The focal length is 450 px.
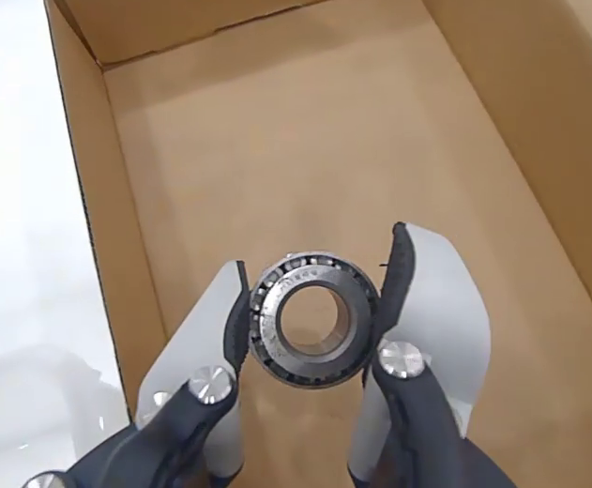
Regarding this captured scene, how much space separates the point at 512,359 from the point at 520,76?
13.5 cm

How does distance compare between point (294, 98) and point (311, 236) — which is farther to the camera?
point (294, 98)

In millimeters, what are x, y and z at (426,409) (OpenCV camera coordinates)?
(22, 29, 76)

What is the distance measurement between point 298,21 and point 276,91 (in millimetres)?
52

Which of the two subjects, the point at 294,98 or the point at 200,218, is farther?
the point at 294,98

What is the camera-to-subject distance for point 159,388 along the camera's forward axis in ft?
0.282

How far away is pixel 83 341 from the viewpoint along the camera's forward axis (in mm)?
219

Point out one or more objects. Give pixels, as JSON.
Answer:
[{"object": "bearing", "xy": [314, 334]}]

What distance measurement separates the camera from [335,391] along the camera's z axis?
20.0 cm

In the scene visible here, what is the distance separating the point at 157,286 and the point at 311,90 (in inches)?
5.35

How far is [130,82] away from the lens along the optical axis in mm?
263

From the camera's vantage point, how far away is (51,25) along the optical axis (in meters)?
0.205

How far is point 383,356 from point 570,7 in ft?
0.612

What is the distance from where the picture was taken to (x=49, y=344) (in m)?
0.219

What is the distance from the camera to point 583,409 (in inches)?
7.52

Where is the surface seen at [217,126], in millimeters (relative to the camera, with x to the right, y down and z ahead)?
(-45, -65, 250)

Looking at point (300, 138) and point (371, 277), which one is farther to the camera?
point (300, 138)

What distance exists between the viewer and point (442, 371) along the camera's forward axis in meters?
0.088
